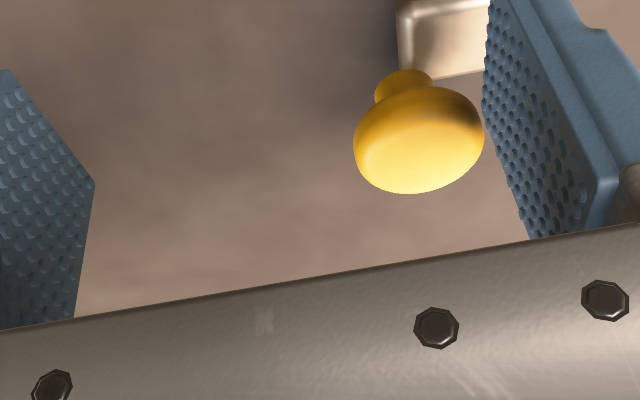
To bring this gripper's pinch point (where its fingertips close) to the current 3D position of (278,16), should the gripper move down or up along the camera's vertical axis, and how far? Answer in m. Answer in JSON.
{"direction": "up", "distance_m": 0.022}

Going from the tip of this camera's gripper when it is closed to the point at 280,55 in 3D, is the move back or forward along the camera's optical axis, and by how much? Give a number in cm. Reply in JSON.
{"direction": "forward", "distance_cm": 2.9}

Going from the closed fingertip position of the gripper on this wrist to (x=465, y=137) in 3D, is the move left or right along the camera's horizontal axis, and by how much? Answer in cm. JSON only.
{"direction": "right", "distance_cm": 4.6}

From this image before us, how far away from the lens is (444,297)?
0.065 m

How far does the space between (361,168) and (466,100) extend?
0.030 meters

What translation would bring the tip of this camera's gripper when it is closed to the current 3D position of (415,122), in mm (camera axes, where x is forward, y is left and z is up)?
(5, -33, -6)

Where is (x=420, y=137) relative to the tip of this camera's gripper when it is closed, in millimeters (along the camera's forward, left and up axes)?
(9, -35, -9)

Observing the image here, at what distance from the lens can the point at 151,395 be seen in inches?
2.52

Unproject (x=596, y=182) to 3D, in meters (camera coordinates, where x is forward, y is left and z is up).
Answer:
(0.080, -0.037, 0.002)

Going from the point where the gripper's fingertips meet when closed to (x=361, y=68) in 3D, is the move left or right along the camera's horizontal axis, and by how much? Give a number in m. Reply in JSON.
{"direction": "right", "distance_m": 0.023}

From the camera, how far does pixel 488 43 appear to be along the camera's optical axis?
0.395 feet

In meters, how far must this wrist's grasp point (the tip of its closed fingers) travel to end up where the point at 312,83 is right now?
0.040

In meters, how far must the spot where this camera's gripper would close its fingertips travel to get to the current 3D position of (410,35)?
0.041

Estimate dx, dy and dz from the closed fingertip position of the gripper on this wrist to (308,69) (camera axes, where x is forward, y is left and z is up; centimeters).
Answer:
(3.3, -0.9, 1.2)

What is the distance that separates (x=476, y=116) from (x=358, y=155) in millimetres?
29

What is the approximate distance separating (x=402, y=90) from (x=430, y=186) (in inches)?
1.12

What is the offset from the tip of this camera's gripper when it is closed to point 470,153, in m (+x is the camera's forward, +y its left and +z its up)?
(0.016, -0.048, -0.012)

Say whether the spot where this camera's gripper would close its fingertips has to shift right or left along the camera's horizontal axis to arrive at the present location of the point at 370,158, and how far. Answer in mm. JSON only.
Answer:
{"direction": "right", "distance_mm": 24}

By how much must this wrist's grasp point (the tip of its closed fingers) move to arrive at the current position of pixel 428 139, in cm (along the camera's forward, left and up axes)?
(1.0, -3.7, -1.0)

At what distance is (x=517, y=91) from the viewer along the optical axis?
10.7 cm
